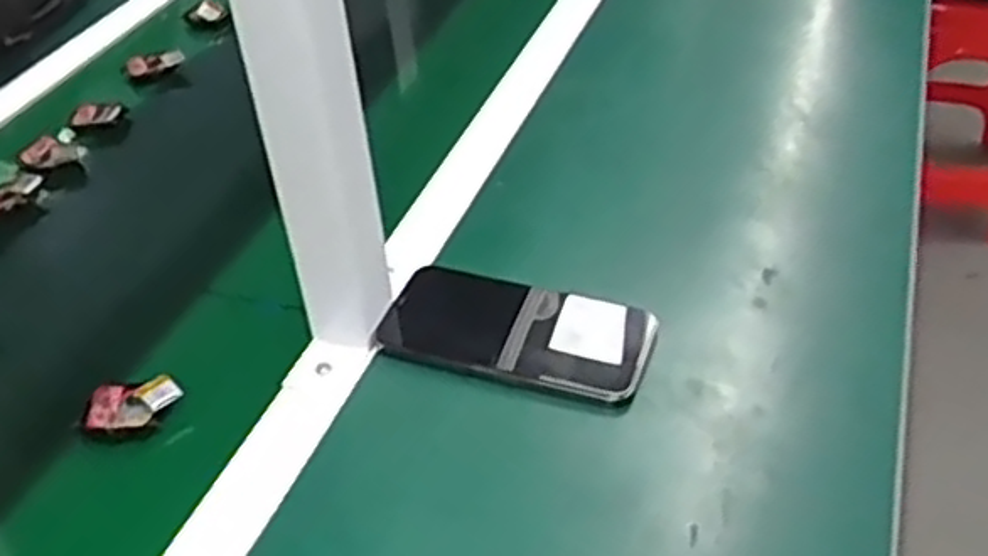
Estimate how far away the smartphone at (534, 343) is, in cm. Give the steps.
Opposite edges: (390, 305), (647, 361)
Actual size parallel to the image plane ≈ 15.9 cm
Apparent size = √((647 - 390)² + (361 - 305)²) = 263 px
Focal length ≈ 1000 px
Distance = focal length · actual size / apparent size = 1000 · 15.9 / 263 = 60.5 cm
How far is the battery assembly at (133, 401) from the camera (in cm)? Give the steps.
Opposite edges: (84, 413), (183, 395)
Actual size parallel to the image plane ≈ 5.8 cm
Apparent size = √((183 - 84)² + (413 - 395)²) = 101 px
Distance = focal length · actual size / apparent size = 1000 · 5.8 / 101 = 57.4 cm
